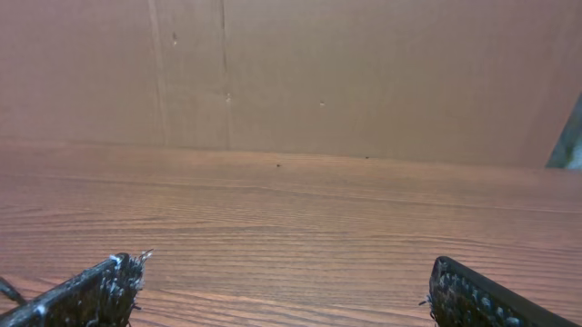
Input: Estimate how far from the lens the spot at [39, 220] is.
(A) 412 mm (B) 682 mm
Output: (A)
Input: Estimate how far from the lens the spot at [495, 87] is.
(A) 341 mm (B) 552 mm (C) 211 mm (D) 130 mm
Output: (B)
Input: Distance of the spot at [368, 142] from the lens?
(A) 619 mm (B) 322 mm
Output: (A)
Input: How far off is the spot at [357, 91] from whoever took this picture?
(A) 351 mm (B) 213 mm (C) 577 mm (D) 130 mm
Output: (C)
Input: Would you say the spot at [155, 36] is behind the spot at [293, 253], depth-wise, from the camera's view?
(A) Yes (B) No
Output: (A)
Input: The spot at [361, 53] is how far from the camera?
(A) 270 mm (B) 548 mm
Output: (B)
